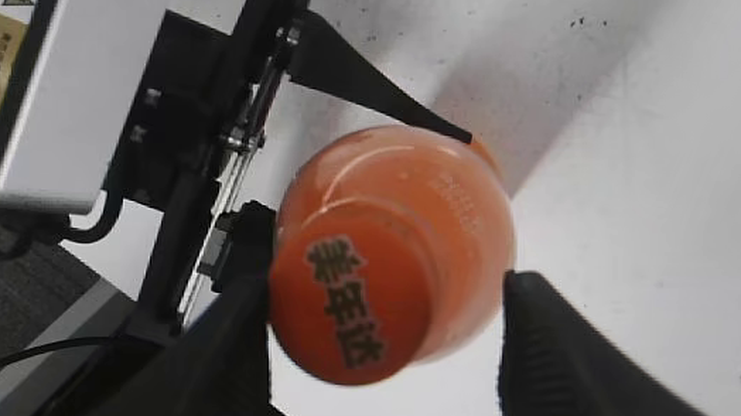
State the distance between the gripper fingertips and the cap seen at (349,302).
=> 0.9 cm
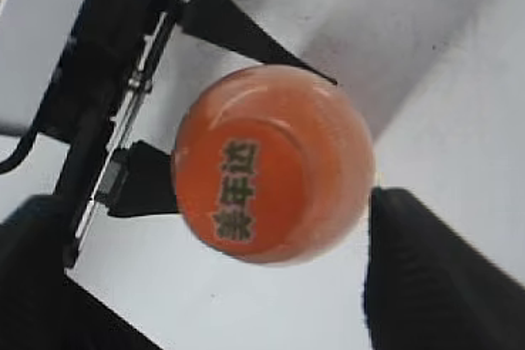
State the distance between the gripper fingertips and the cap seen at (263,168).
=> 3.6 cm
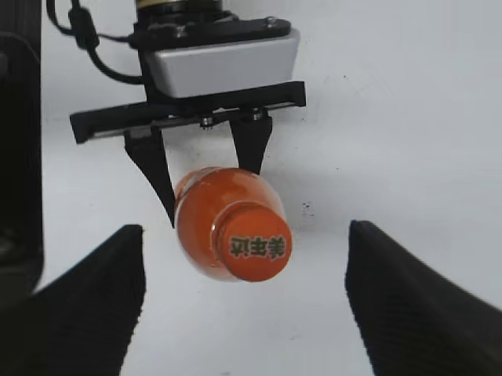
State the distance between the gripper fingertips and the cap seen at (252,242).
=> 3.3 cm
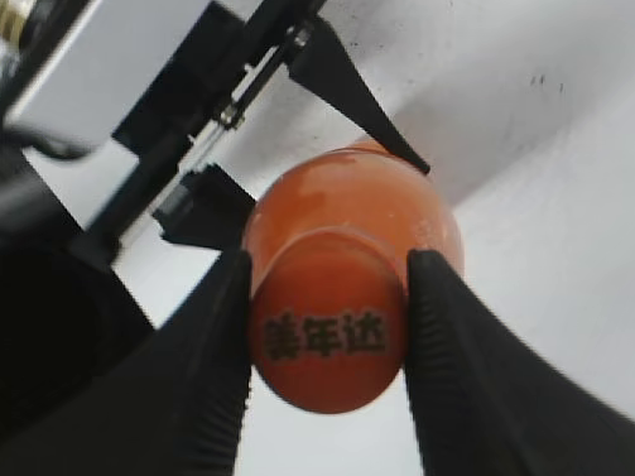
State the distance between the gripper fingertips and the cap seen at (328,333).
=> 1.2 cm
